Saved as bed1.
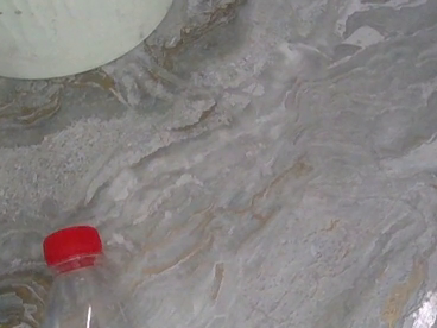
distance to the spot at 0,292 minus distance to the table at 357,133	-2.4in.
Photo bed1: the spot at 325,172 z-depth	13.5in.
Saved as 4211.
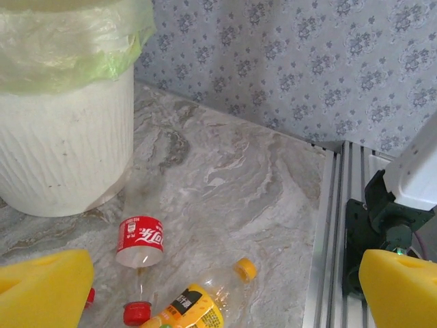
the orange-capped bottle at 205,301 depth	12.0in.
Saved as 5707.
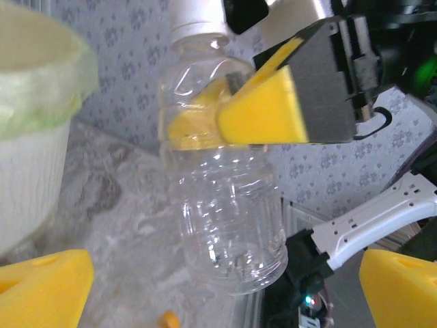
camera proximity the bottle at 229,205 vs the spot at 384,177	The bottle at 229,205.
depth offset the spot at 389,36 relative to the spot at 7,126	-1.9in.
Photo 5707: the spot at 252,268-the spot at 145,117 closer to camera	The spot at 252,268.
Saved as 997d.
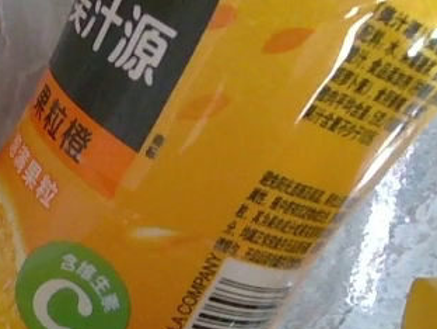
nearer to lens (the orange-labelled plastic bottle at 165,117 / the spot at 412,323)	The orange-labelled plastic bottle at 165,117.
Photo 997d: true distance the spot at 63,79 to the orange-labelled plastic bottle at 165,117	0.7in.
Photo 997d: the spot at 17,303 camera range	3.0in.
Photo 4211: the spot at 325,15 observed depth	21.7in.
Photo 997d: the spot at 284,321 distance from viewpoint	5.8in.
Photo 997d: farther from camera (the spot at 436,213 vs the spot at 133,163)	The spot at 436,213.
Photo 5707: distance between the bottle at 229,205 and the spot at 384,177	27.7in.
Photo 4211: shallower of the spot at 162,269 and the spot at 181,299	The spot at 181,299.
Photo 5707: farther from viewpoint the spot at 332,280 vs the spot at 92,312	The spot at 332,280.
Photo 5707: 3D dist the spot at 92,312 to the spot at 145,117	20.0in.
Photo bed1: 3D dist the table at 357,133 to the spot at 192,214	5.6in.
